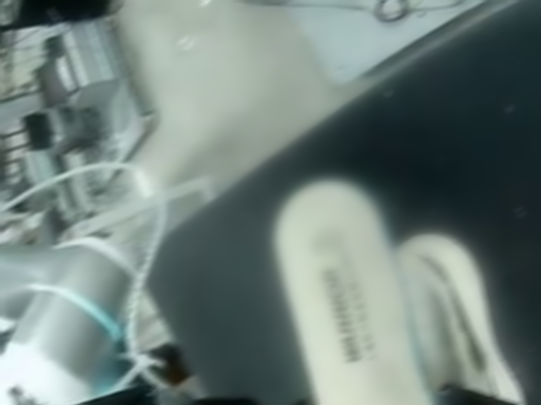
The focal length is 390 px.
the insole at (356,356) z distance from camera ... 18.7 cm
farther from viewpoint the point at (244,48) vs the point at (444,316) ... The point at (244,48)
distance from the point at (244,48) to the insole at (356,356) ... 127.6 cm
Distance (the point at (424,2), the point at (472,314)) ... 82.8 cm
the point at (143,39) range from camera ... 166.2 cm
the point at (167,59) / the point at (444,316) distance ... 161.3 cm
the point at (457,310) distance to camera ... 25.8 cm
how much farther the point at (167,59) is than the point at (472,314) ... 131.6 cm
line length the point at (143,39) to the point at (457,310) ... 180.7 cm
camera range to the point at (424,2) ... 81.2 cm
